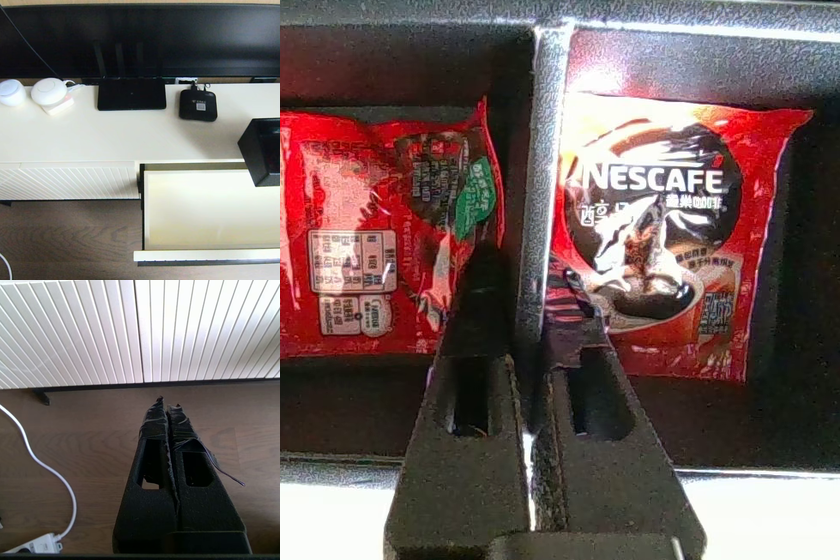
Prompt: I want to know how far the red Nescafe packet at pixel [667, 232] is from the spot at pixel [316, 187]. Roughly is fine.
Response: 11 centimeters

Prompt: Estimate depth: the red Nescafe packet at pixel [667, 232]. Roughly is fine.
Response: 18 centimeters

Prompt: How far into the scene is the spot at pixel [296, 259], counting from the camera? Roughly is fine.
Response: 16 centimeters

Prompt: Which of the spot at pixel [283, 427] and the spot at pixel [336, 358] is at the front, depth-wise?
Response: The spot at pixel [283, 427]

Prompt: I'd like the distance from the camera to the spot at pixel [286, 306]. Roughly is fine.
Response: 16 centimeters

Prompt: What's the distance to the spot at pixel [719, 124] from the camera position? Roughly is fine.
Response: 17 centimeters

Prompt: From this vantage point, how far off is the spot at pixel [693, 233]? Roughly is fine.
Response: 18 centimeters

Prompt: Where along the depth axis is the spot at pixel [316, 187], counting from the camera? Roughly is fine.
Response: 15 centimeters

